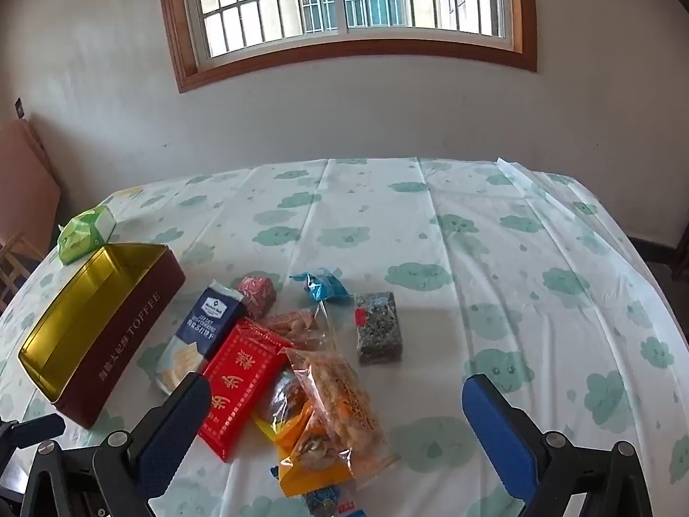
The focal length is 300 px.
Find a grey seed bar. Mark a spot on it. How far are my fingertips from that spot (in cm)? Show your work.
Where the fingertips would meet: at (338, 370), depth ≈ 12.9 cm
Grey seed bar: at (378, 328), depth ≈ 23.6 cm
Forward = object depth − fingertip depth = 23.6 − 12.9 = 10.7 cm
Right of the fingertips ≈ 3.3 cm
Down from the fingertips ≈ -0.4 cm
Distance = √(forward² + right² + down²) = √(10.7² + 3.3² + (-0.4)²) = 11.2 cm
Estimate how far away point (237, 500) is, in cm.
16.7
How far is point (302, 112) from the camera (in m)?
1.084
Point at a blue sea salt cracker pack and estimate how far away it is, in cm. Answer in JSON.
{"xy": [204, 336], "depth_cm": 24.5}
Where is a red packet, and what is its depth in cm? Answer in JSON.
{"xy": [238, 381], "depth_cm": 21.5}
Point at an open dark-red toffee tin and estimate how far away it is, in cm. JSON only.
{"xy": [127, 333], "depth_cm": 26.2}
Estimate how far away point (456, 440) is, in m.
0.186
